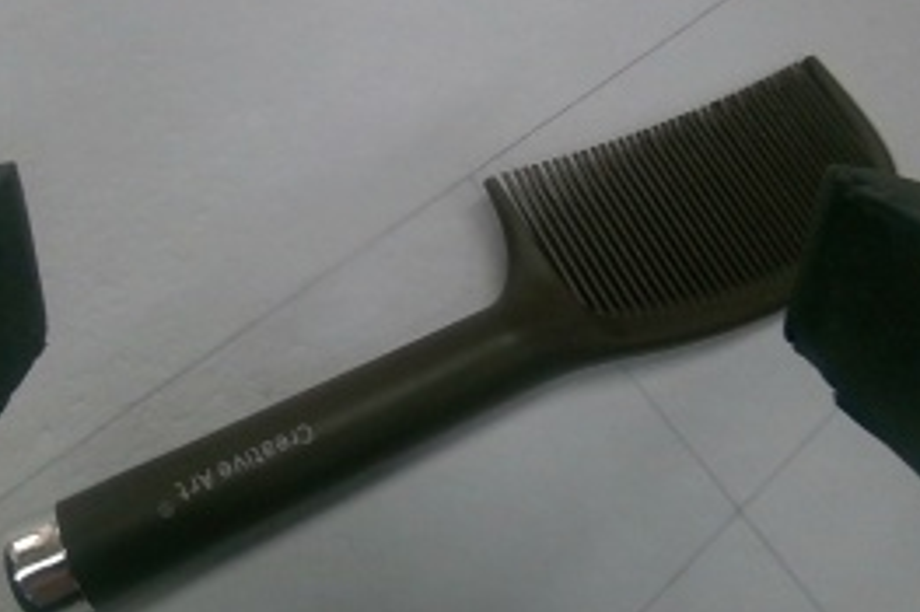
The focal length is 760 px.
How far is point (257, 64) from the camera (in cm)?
17.5
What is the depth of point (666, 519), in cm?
15.8
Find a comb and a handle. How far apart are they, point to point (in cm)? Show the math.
Comb: at (652, 222), depth ≈ 17.2 cm
Handle: at (173, 505), depth ≈ 12.7 cm
Offset in the image plane ≈ 10.9 cm
Depth offset = 17.2 - 12.7 = 4.5 cm
Total distance = √(offset in the image plane² + depth offset²) = √(10.9² + 4.5²) = 11.8 cm
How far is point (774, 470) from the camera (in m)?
0.165
